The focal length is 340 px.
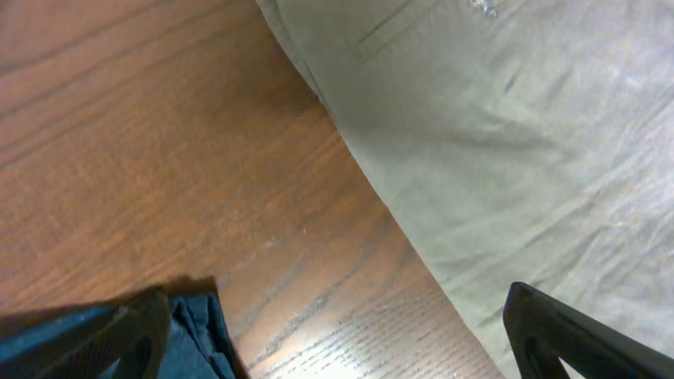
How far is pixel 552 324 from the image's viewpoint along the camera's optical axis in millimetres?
75

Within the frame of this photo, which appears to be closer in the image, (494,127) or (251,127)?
(494,127)

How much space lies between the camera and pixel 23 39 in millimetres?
215

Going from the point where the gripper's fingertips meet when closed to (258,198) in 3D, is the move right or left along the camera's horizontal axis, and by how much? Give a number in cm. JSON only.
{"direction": "left", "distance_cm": 4.6}

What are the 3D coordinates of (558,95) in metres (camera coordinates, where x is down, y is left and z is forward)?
(-0.050, -0.122, 0.184)

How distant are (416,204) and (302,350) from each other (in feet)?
0.368

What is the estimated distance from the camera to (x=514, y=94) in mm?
185

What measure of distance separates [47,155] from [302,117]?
16.4cm

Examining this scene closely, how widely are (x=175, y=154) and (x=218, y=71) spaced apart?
58 millimetres

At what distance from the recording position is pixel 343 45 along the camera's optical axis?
19.3 centimetres

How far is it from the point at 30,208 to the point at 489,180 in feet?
0.920

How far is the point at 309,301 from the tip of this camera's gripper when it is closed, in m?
0.120

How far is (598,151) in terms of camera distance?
184mm

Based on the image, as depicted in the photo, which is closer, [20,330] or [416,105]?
[416,105]

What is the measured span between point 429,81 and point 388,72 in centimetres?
2.3

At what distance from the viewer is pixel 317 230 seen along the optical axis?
0.208 m

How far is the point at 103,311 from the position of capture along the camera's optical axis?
0.213 m

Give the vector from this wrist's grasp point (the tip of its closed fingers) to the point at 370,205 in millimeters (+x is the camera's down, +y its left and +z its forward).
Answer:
(-24, -22, 113)

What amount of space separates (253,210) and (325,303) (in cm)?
7.2

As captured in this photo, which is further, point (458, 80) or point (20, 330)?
point (20, 330)

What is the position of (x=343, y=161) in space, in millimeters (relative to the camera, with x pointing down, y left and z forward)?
(-16, -6, 208)

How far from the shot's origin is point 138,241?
0.213m

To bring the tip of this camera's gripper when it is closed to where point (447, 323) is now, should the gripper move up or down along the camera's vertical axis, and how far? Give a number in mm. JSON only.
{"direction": "down", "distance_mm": 47}

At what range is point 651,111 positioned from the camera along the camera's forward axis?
0.182 meters

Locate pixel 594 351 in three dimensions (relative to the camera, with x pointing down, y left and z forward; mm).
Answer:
(31, -49, 64)
